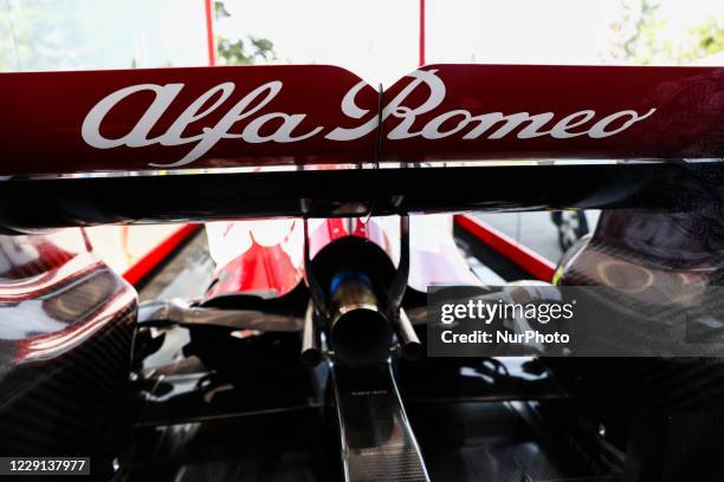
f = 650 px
Query: Determine whether the exhaust pipe at x=357, y=321 is narrower than 0.72 feet.
Result: Yes.
